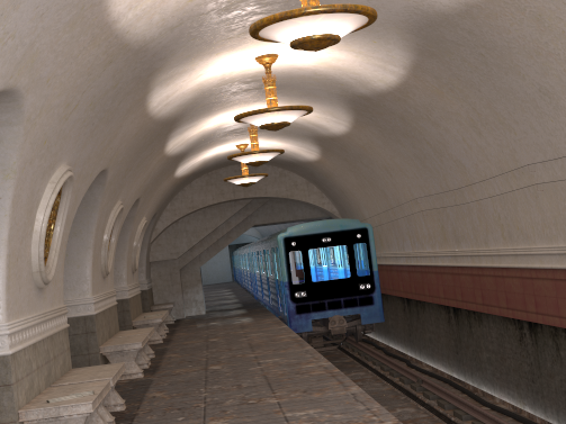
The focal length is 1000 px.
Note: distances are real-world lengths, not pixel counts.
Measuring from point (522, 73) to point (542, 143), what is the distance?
3.59 ft

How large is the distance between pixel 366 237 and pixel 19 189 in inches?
580

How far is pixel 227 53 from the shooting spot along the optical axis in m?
11.8

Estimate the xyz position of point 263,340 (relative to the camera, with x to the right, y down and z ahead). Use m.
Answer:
(-0.35, 2.30, 17.94)

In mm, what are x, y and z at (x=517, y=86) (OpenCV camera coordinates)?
(2375, -1281, 10139)

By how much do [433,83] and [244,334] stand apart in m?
9.06

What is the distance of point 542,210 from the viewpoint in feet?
37.5

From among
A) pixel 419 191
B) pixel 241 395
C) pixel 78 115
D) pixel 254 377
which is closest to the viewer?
pixel 78 115

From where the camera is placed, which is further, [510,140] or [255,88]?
[255,88]

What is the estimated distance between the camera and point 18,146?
765cm

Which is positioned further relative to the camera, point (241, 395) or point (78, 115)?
point (241, 395)

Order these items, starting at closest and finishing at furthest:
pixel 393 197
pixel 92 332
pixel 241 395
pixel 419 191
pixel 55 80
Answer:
pixel 55 80 < pixel 241 395 < pixel 92 332 < pixel 419 191 < pixel 393 197

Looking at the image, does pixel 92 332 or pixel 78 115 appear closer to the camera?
pixel 78 115

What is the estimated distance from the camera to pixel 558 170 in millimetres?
10530

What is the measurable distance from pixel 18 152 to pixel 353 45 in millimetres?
5261

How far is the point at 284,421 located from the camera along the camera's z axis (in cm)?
915

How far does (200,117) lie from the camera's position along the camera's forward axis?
52.8 feet

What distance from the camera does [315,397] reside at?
34.0 feet

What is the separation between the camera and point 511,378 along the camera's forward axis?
553 inches

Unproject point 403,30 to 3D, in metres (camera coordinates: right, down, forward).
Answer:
(1.29, -1.94, 10.64)

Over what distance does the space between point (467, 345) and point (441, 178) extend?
298 cm

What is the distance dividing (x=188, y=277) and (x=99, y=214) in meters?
15.3

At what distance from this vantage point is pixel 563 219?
10.9m
